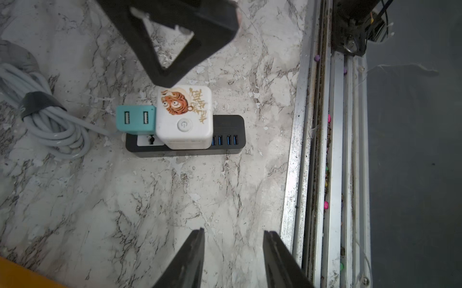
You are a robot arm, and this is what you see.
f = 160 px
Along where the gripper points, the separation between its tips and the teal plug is 9.8 cm.
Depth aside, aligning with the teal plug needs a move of 10.0 cm to the left and 3.8 cm up.
